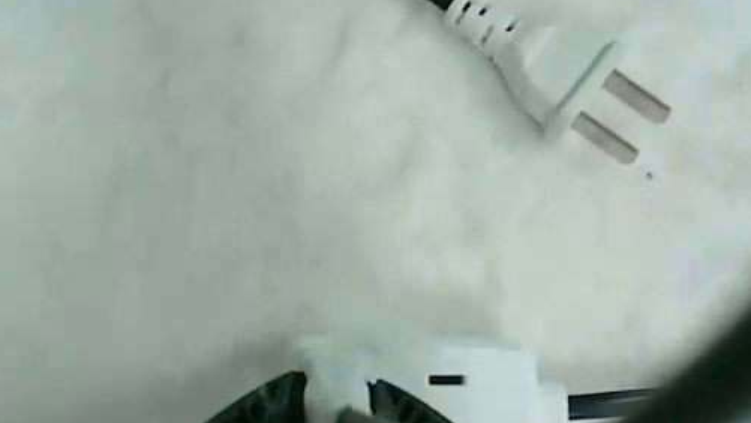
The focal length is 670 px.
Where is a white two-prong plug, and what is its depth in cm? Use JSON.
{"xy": [553, 66], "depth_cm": 14.6}
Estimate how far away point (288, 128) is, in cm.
15.0
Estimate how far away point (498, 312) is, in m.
0.147
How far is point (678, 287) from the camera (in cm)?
14.7
